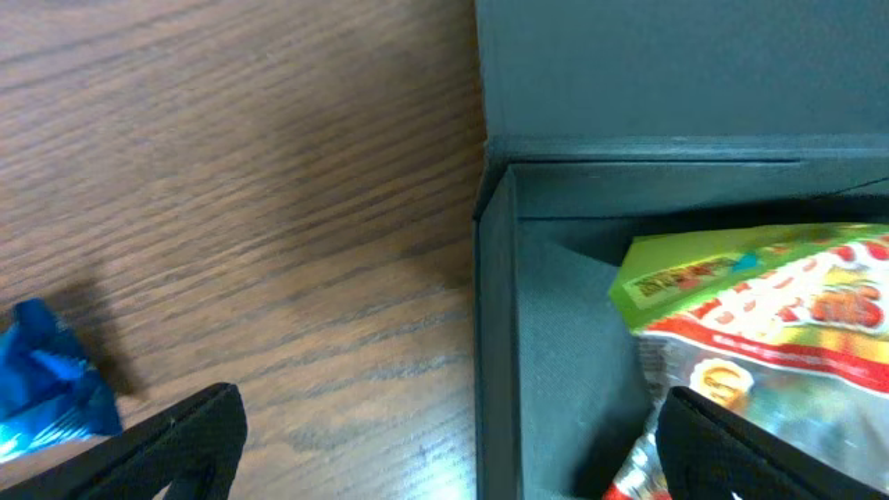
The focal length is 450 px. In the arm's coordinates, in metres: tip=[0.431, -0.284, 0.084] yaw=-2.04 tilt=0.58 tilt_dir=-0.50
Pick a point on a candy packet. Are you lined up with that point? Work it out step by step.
Candy packet: at (785, 325)
Going straight down, the gripper lands at: (440, 358)
Offset right in the picture: about 0.121 m
Offset up in the picture: about 0.016 m
Picture right, in the arm's axes = (cos(yaw), sin(yaw)) = (cos(-2.04), sin(-2.04)) = (-0.452, -0.892)
Picture up, in the arm's axes = (-sin(yaw), cos(yaw)) = (0.892, -0.452)
Move = offset right * picture right + offset up * picture up = 0.121 * (-0.452, -0.892) + 0.016 * (0.892, -0.452) = (-0.040, -0.115) m
Target = tip + move = (0.431, -0.284) + (-0.040, -0.115) = (0.391, -0.399) m
Distance to move = sqrt((-0.040)^2 + (-0.115)^2) = 0.122 m
Lined up (within 0.02 m)? 0.122 >= 0.02, so no
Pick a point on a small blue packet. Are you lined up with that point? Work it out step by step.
Small blue packet: at (57, 396)
Going straight down, the gripper lands at: (440, 358)
Offset right in the picture: about -0.136 m
Offset up in the picture: about -0.011 m
Picture right, in the arm's axes = (cos(yaw), sin(yaw)) = (cos(-2.04), sin(-2.04)) = (-0.452, -0.892)
Picture up, in the arm's axes = (-sin(yaw), cos(yaw)) = (0.892, -0.452)
Move = offset right * picture right + offset up * picture up = -0.136 * (-0.452, -0.892) + (-0.011) * (0.892, -0.452) = (0.052, 0.126) m
Target = tip + move = (0.431, -0.284) + (0.052, 0.126) = (0.483, -0.158) m
Distance to move = sqrt(0.052^2 + 0.126^2) = 0.136 m
Lined up (within 0.02 m)? 0.136 >= 0.02, so no
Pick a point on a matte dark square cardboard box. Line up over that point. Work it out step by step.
Matte dark square cardboard box: at (656, 136)
Going straight down, the gripper lands at: (440, 358)
Offset right in the picture: about 0.053 m
Offset up in the picture: about 0.065 m
Picture right, in the arm's axes = (cos(yaw), sin(yaw)) = (cos(-2.04), sin(-2.04)) = (-0.452, -0.892)
Picture up, in the arm's axes = (-sin(yaw), cos(yaw)) = (0.892, -0.452)
Move = offset right * picture right + offset up * picture up = 0.053 * (-0.452, -0.892) + 0.065 * (0.892, -0.452) = (0.034, -0.077) m
Target = tip + move = (0.431, -0.284) + (0.034, -0.077) = (0.465, -0.361) m
Distance to move = sqrt(0.034^2 + (-0.077)^2) = 0.084 m
Lined up to begin with (within 0.02 m)? 0.084 >= 0.02, so no
